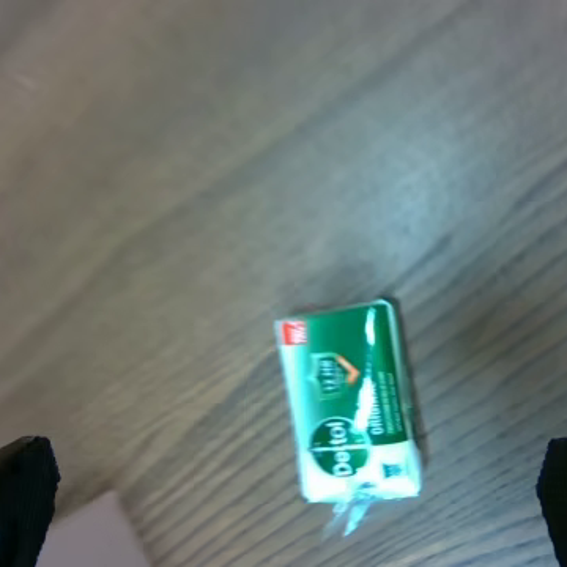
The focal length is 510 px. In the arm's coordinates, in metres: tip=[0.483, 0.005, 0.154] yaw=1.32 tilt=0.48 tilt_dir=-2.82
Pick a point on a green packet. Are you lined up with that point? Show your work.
Green packet: at (342, 344)
Where the gripper would land: (376, 350)
Error right in the picture ≈ -0.015 m
Error up in the picture ≈ 0.001 m
Picture right, in the arm's axes = (cos(yaw), sin(yaw)) = (cos(1.32), sin(1.32)) = (0.248, 0.969)
Picture up, in the arm's axes = (-sin(yaw), cos(yaw)) = (-0.969, 0.248)
Move = error right * picture right + error up * picture up = -0.015 * (0.248, 0.969) + 0.001 * (-0.969, 0.248) = (-0.005, -0.014) m
New position = tip + move = (0.483, 0.005) + (-0.005, -0.014) = (0.478, -0.009) m
Distance to move = sqrt((-0.005)^2 + (-0.014)^2) = 0.015 m
Lined up (within 0.02 m)? 0.015 < 0.02, so yes
